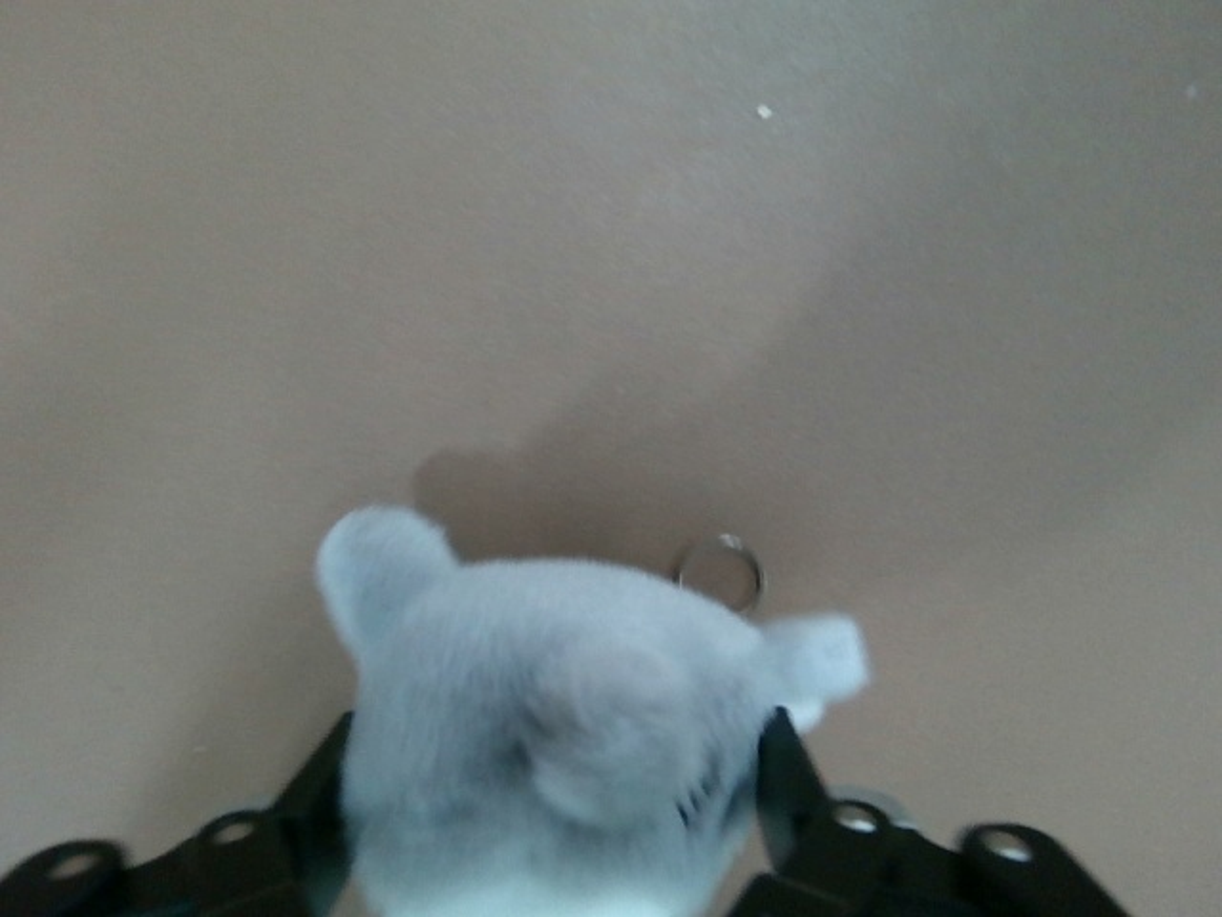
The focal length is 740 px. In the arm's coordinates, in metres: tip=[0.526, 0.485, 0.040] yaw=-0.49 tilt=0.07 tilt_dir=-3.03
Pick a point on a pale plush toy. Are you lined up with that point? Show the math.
Pale plush toy: pixel (554, 757)
Going straight down, the gripper lands at: (566, 730)
Offset right in the image: about 0.002 m
Offset up in the image: about 0.017 m, ignoring height (the point only appears below the landing spot because of the viewpoint)
Image right, in the arm's axes = (cos(yaw), sin(yaw)) = (cos(-0.49), sin(-0.49)) = (0.882, -0.471)
Image up, in the arm's axes = (-sin(yaw), cos(yaw)) = (0.471, 0.882)
Move = offset right * image right + offset up * image up = 0.002 * (0.882, -0.471) + 0.017 * (0.471, 0.882) = (0.010, 0.014) m
New position = tip + move = (0.526, 0.485) + (0.010, 0.014) = (0.536, 0.499) m
Distance to move = sqrt(0.010^2 + 0.014^2) = 0.017 m
Lined up (within 0.02 m)? 0.017 < 0.02, so yes
